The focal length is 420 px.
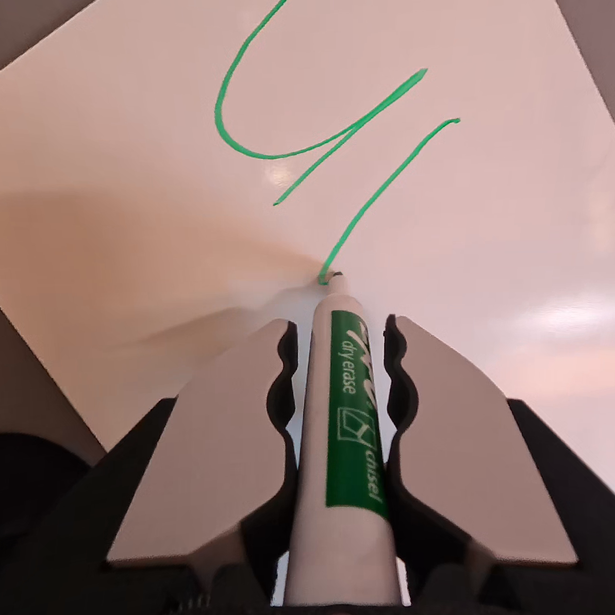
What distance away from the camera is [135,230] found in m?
0.168

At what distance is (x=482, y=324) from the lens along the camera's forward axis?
157mm

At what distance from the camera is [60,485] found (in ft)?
0.526

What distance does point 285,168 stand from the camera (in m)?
0.162

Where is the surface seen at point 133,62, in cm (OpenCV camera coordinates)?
(-6.0, -8.6, 16.5)

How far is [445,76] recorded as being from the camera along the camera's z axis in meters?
0.156

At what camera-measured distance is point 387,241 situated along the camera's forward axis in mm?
159

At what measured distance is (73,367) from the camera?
0.172 metres

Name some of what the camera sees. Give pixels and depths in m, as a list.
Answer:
- whiteboard [544,231]: 0.154 m
- green strokes [219,112]: 0.163 m
- marker [343,434]: 0.079 m

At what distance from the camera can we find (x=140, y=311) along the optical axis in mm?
169

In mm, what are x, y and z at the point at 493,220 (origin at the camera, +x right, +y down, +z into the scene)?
(71, -32, 155)
